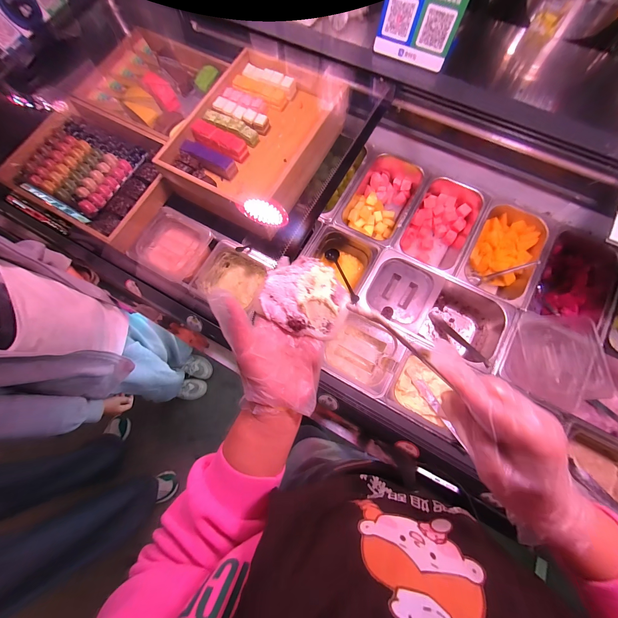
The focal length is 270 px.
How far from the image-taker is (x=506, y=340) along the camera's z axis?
597mm

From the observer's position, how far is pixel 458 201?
739 millimetres

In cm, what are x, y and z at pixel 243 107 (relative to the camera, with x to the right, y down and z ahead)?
(-16.4, -50.5, 67.5)

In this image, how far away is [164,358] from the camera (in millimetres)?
1110

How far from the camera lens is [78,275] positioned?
72.2 cm

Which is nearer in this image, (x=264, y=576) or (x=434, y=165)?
(x=264, y=576)

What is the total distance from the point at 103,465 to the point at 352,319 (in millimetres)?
1289

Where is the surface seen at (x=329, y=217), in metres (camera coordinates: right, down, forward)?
(0.054, -0.239, 0.704)

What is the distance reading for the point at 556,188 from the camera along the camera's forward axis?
0.622 m

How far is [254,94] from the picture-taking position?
0.680 m

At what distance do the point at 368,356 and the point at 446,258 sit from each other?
1.147 ft

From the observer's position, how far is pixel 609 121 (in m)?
0.697

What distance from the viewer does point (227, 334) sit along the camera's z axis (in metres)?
0.277

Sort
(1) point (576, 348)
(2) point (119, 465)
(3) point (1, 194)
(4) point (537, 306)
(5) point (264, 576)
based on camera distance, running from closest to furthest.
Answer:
1. (5) point (264, 576)
2. (1) point (576, 348)
3. (4) point (537, 306)
4. (3) point (1, 194)
5. (2) point (119, 465)

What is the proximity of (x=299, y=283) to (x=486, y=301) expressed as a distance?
520mm

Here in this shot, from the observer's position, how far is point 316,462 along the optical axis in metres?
0.580

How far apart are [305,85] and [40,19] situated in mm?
724

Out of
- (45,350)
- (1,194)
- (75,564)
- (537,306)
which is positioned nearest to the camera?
(45,350)

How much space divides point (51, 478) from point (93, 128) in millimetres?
1153

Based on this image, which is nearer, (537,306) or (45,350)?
(45,350)

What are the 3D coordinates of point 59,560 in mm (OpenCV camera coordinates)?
(-709, 717, 770)

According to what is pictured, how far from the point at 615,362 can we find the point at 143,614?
3.144ft
